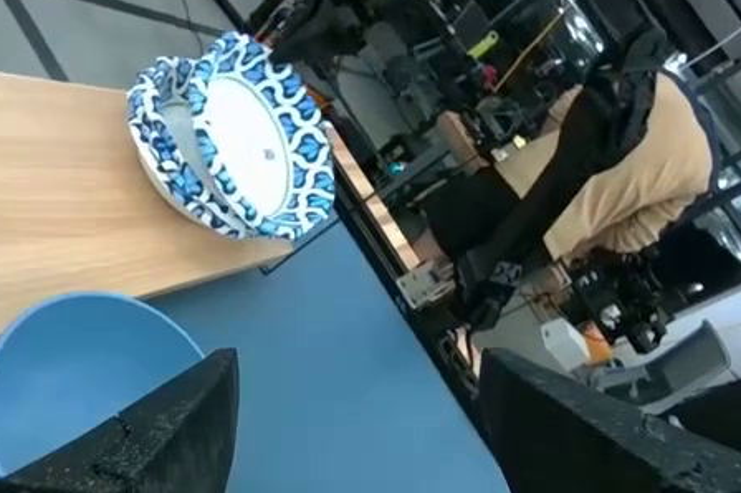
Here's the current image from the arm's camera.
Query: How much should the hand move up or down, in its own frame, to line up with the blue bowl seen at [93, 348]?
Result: Shift 104 mm down.
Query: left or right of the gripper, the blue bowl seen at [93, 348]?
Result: The blue bowl seen at [93, 348]? left.
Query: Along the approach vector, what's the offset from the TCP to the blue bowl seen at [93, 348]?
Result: 213 mm forward.
